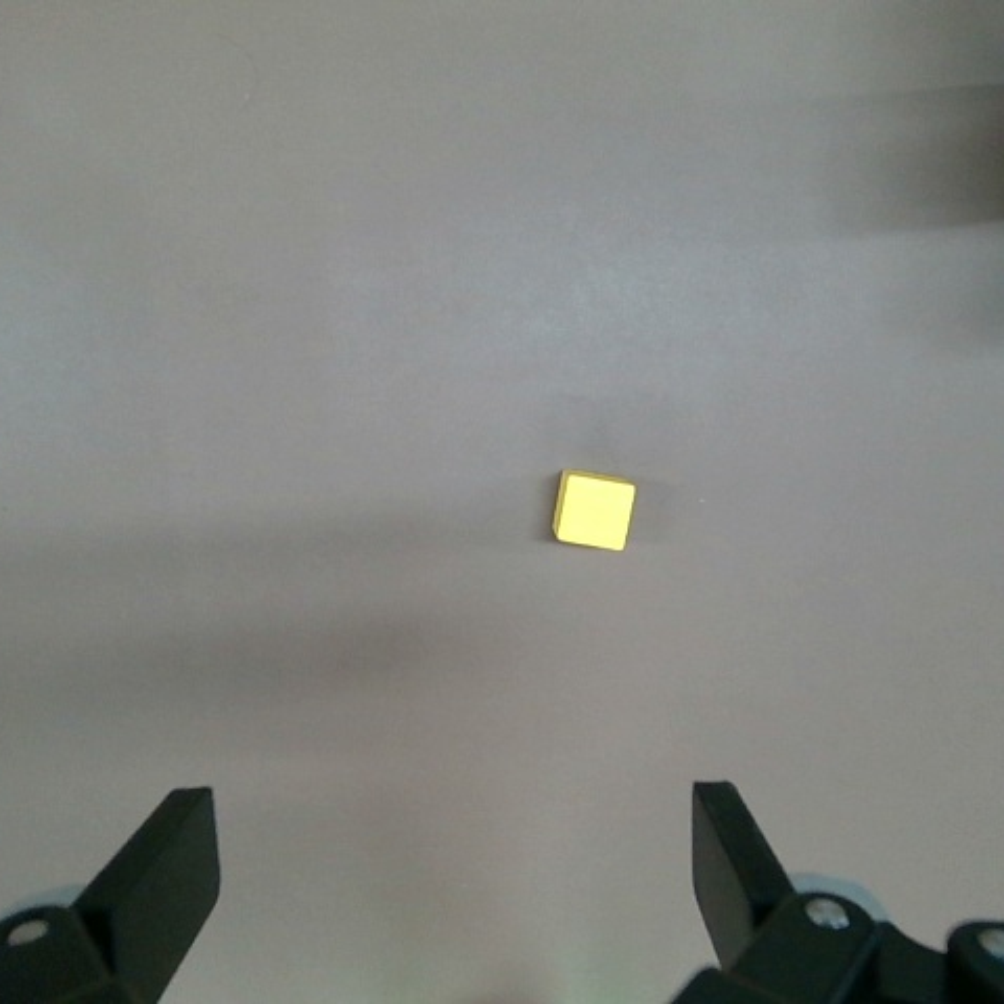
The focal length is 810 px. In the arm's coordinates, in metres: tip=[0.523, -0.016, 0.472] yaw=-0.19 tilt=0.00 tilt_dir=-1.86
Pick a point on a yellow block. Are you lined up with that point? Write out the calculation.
Yellow block: at (595, 507)
Going straight down, the gripper lands at: (490, 508)
Gap right in the image ~ 0.078 m
Gap up in the image ~ 0.004 m
Image right, in the arm's axes = (cos(yaw), sin(yaw)) = (cos(-0.19), sin(-0.19)) = (0.982, -0.189)
Image up, in the arm's axes = (-sin(yaw), cos(yaw)) = (0.189, 0.982)
Move = gap right * image right + gap up * image up = 0.078 * (0.982, -0.189) + 0.004 * (0.189, 0.982) = (0.077, -0.011) m
Goal = tip + move = (0.523, -0.016) + (0.077, -0.011) = (0.600, -0.027) m
Length of the move = sqrt(0.077**2 + (-0.011)**2) = 0.078 m
Lined up (within 0.02 m)? 0.078 >= 0.02, so no
